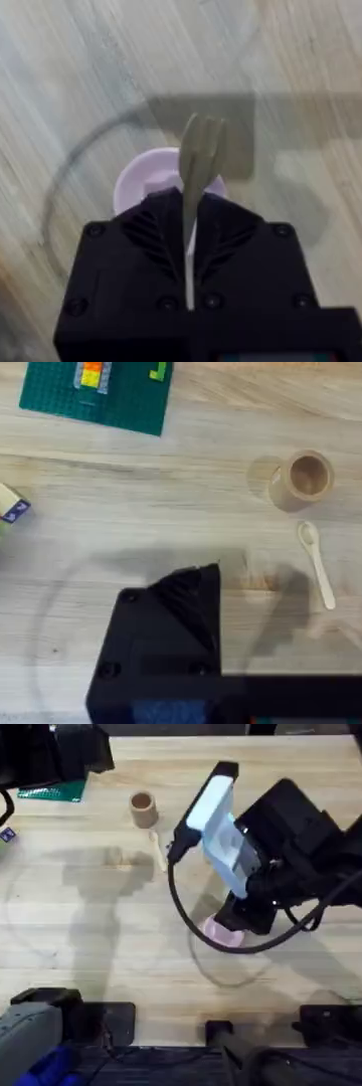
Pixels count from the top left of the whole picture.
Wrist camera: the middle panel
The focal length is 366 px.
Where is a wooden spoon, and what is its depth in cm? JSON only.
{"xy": [317, 563], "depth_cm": 44.8}
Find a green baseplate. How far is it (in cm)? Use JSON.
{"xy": [99, 391], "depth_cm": 36.7}
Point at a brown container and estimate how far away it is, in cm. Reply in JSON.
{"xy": [307, 475], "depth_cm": 43.2}
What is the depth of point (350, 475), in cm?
47.0
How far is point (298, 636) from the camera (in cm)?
43.7
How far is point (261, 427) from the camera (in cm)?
45.9
